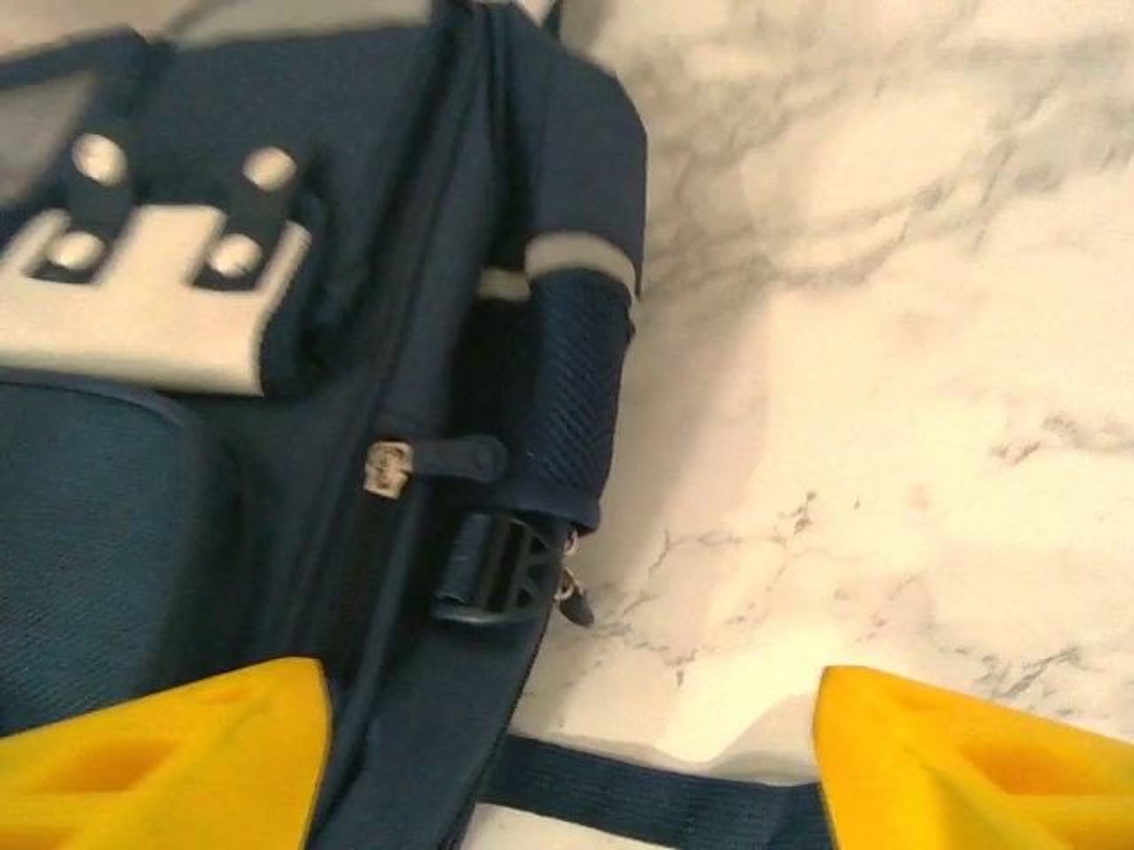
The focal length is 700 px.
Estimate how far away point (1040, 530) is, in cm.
23.3
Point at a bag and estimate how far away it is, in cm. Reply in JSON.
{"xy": [293, 434], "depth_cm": 19.2}
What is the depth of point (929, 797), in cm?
6.5
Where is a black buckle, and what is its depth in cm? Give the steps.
Position in the image: (502, 567)
Opposite edges: (484, 625), (520, 518)
Apparent span = sqrt((520 - 484)^2 + (625 - 518)^2) = 113 px
True span ≈ 3.1 cm
Distance from the camera = focal length * true span / apparent span = 700 * 3.1 / 113 = 19.2 cm
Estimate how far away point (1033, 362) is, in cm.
24.9
